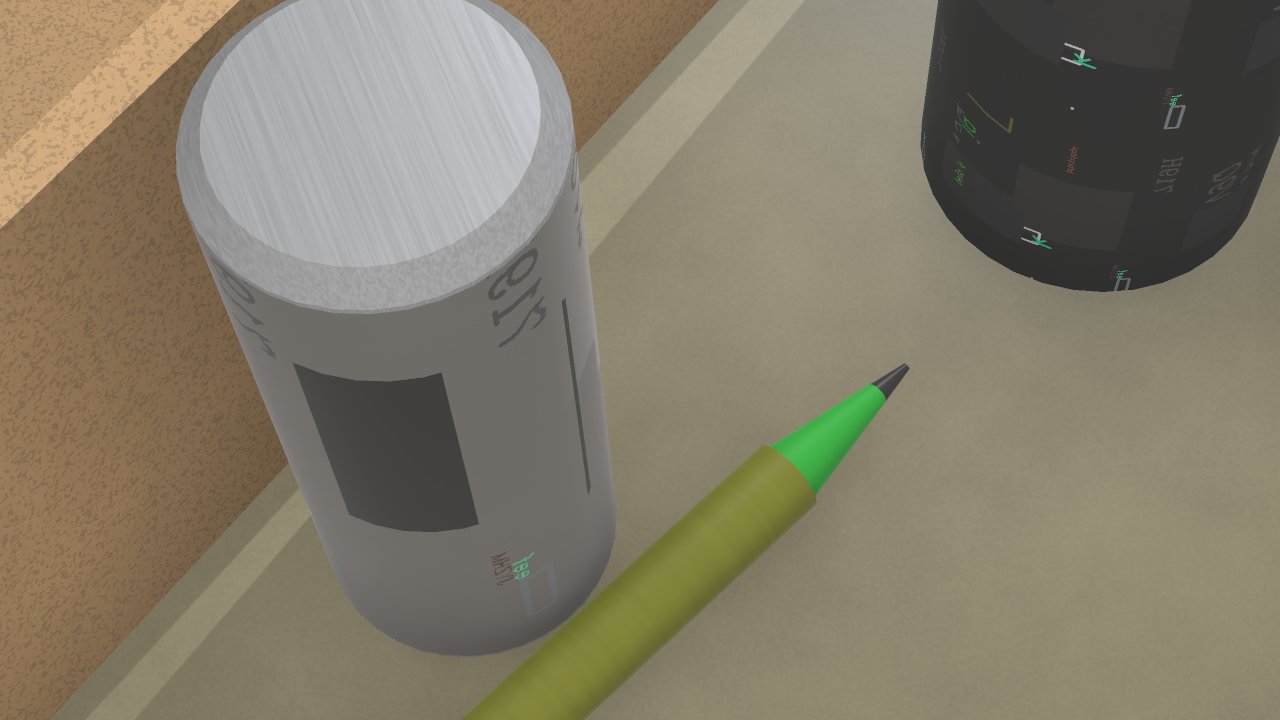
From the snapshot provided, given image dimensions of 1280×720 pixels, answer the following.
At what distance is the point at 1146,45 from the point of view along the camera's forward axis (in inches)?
13.90

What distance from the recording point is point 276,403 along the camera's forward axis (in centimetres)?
32.4

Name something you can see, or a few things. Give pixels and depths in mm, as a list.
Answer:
- can (414, 304): 283 mm

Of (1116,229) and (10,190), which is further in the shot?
(1116,229)

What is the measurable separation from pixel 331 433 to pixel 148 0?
0.592 feet

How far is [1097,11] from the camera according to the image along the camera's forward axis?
35.0 centimetres

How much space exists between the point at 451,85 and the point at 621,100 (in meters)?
0.160

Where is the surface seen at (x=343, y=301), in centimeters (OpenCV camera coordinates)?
(-3.8, -0.7, 28.3)

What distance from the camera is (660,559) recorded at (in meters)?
0.390

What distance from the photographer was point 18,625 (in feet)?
1.206

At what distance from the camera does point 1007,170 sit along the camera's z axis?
0.399 meters

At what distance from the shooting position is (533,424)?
32.7 cm

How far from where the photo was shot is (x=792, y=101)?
45.2 cm

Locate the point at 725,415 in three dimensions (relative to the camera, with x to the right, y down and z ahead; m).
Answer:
(0.016, 0.010, 0.419)

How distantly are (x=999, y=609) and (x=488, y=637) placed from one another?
9.2cm

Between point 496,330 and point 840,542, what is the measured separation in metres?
0.127

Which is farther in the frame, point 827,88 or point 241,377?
point 827,88

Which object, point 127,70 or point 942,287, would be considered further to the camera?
point 942,287
